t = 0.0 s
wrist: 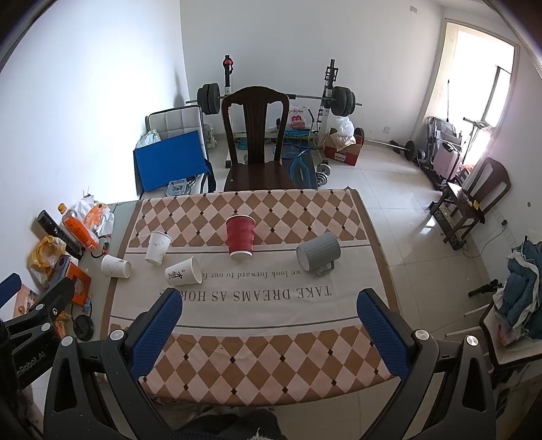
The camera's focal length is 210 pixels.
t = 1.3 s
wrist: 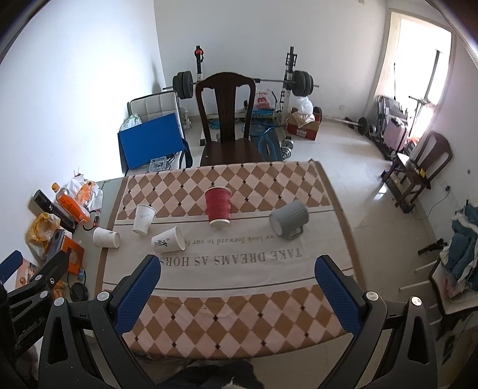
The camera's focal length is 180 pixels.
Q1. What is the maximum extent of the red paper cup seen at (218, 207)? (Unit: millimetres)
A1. 122 mm

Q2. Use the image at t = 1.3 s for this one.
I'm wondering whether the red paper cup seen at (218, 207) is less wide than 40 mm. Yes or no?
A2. no

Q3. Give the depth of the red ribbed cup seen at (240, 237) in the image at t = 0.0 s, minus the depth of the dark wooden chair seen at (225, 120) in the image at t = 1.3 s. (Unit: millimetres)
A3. -705 mm

